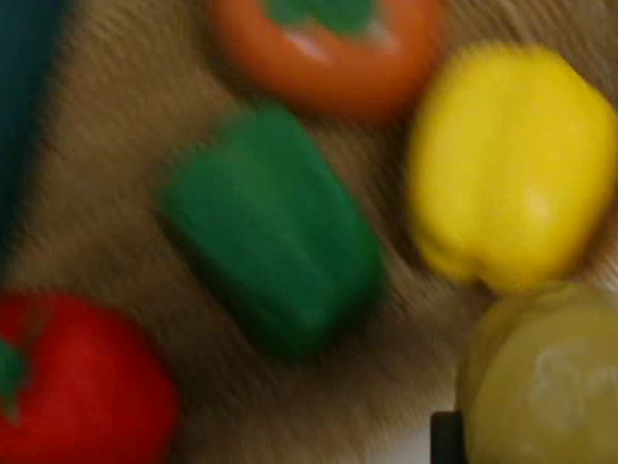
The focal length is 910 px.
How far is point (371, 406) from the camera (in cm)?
34.9
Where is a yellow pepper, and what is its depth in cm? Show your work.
Location: (516, 158)
Endpoints: (480, 280), (544, 49)
Size in the image = √((544 - 480)² + (280 - 49)²) = 240 px
Real size ≈ 9.2 cm
Distance = focal length · real size / size in the image = 910 · 9.2 / 240 = 34.9 cm
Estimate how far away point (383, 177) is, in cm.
39.2
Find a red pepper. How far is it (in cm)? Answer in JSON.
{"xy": [62, 390], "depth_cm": 31.2}
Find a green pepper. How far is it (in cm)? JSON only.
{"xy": [270, 244], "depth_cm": 33.0}
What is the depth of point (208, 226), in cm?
33.2
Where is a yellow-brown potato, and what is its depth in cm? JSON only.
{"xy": [584, 445], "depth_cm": 15.7}
